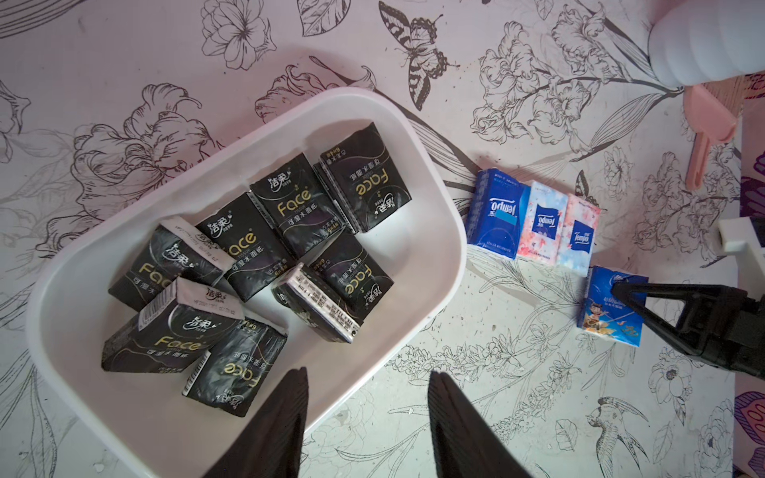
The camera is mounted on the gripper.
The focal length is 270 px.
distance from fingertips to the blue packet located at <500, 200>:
0.215 m.
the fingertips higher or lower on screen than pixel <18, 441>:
Higher.
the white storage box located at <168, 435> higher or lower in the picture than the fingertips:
Lower.
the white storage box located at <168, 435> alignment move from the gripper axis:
Left 0.122 m, then down 0.087 m.
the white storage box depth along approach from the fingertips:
0.031 m.
